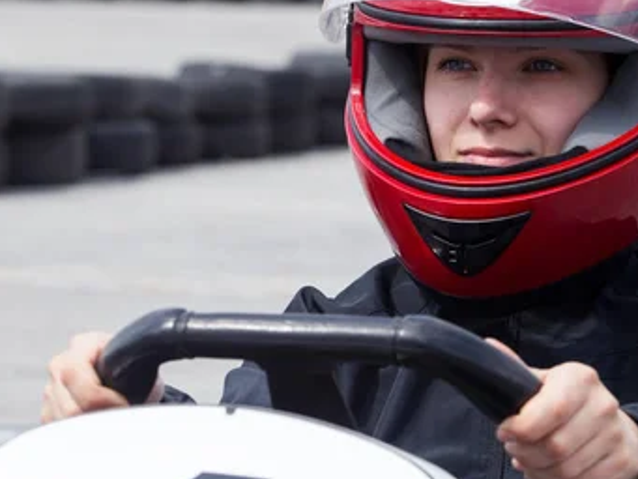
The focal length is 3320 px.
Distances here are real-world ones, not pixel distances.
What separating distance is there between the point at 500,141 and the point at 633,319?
22cm

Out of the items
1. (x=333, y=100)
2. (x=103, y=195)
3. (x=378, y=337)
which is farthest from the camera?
(x=333, y=100)

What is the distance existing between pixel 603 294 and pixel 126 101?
34.0ft

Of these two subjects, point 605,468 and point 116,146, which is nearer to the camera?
point 605,468

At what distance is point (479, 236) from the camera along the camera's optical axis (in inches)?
124

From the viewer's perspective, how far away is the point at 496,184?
3.12 metres

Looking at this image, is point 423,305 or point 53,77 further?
point 53,77

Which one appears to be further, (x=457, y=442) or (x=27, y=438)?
(x=457, y=442)

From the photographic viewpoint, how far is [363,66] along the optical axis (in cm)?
344

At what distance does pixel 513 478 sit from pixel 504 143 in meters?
0.35

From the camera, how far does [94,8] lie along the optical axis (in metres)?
29.3

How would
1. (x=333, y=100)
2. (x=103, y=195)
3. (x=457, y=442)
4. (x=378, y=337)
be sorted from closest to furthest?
(x=378, y=337) < (x=457, y=442) < (x=103, y=195) < (x=333, y=100)

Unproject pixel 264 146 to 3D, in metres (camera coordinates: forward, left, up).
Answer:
(14.76, 0.24, 0.41)

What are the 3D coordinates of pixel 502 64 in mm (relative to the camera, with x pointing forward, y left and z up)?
(3210, -178, 169)

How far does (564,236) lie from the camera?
10.4 feet

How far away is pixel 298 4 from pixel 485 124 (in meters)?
26.6

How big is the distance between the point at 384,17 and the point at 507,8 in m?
0.20

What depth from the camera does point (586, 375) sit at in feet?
8.11

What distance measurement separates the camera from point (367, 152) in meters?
3.29

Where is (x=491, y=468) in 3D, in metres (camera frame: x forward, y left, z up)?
(3.06, -0.16, -0.21)

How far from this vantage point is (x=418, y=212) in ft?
10.5

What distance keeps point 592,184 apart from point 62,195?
9.64 meters

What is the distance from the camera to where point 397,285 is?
348 cm
